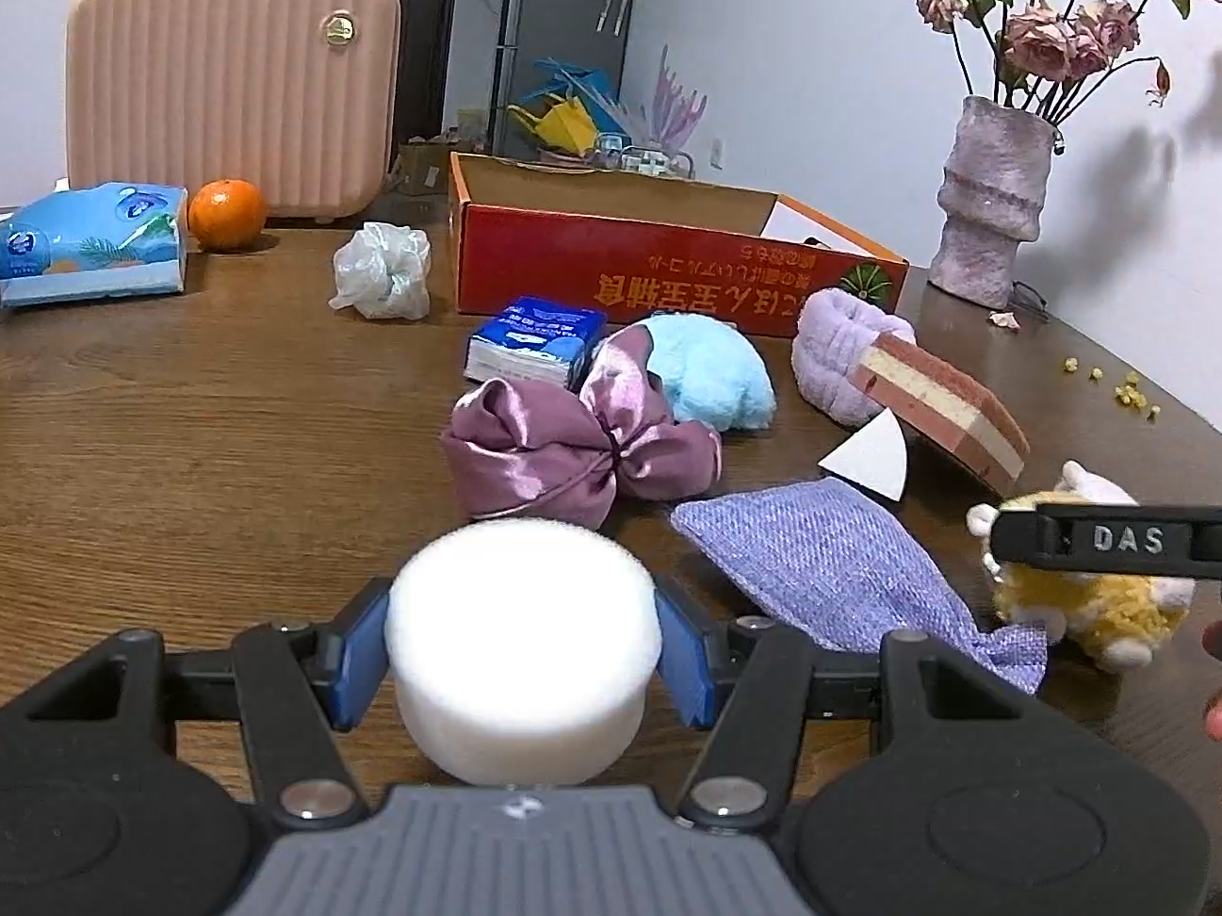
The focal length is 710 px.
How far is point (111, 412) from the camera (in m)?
0.292
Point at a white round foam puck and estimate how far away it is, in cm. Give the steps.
Pixel: (519, 643)
Opposite edges: (387, 653), (660, 653)
Span in pixels = 660 - 387 = 273 px
True span ≈ 4.9 cm
Distance = focal length · true span / span in pixels = 710 · 4.9 / 273 = 12.7 cm
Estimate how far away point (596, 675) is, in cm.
11.4
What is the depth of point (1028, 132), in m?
0.585
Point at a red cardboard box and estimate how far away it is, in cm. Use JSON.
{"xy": [651, 270], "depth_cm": 43.7}
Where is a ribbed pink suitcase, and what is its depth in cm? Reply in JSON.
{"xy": [233, 87], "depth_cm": 51.0}
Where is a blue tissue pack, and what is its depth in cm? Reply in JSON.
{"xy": [90, 245], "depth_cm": 37.7}
